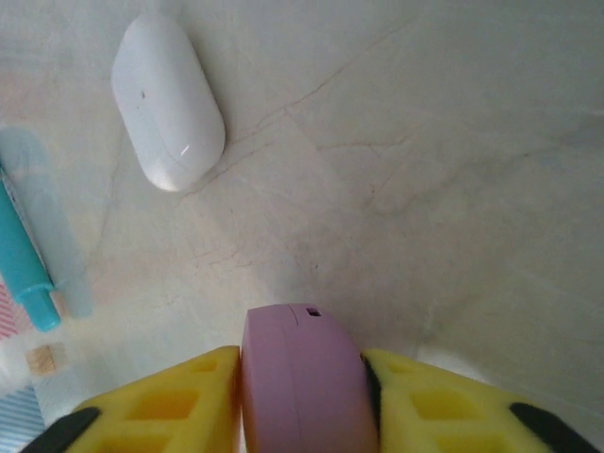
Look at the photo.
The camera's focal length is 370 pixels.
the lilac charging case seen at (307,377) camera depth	7.4 cm
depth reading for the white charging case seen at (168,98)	12.4 cm
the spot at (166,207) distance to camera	17.8 cm
